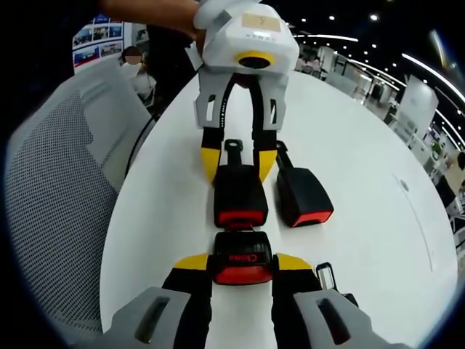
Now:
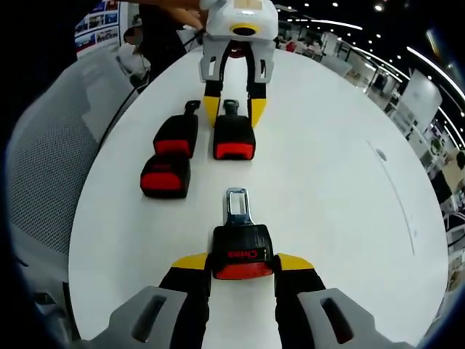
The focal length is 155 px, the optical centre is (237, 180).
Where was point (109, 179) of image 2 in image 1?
[143, 251]
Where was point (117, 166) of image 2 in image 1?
[151, 232]
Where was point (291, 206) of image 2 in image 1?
[355, 262]
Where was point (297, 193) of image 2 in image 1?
[357, 248]
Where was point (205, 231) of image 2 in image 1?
hidden
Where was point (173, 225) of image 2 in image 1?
[255, 308]
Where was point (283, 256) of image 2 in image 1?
on the gripper
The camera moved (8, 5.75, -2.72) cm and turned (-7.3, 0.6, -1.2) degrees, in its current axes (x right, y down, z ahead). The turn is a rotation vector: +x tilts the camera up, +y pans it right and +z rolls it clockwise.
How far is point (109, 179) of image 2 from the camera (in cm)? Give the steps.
Same point in image 1: (143, 251)
Lens distortion: too large to triangulate
Depth ≈ 16.4 cm
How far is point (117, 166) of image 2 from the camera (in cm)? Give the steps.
Same point in image 1: (151, 232)
Lens distortion: too large to triangulate
Depth ≈ 17.7 cm
